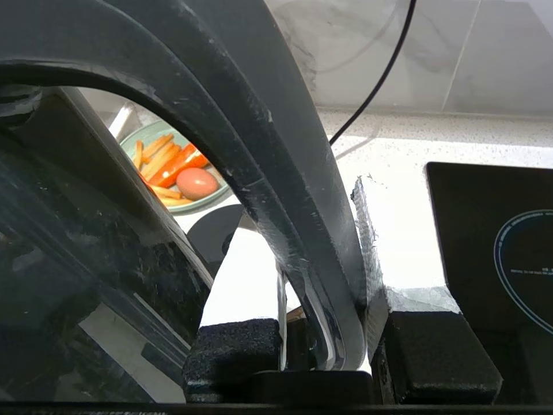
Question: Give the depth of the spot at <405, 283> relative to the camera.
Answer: 3.2 inches.

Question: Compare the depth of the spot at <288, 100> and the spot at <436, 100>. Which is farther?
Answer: The spot at <436, 100>.

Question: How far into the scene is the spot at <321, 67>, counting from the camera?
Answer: 21.3 inches.

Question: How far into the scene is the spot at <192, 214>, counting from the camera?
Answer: 19.9 inches.

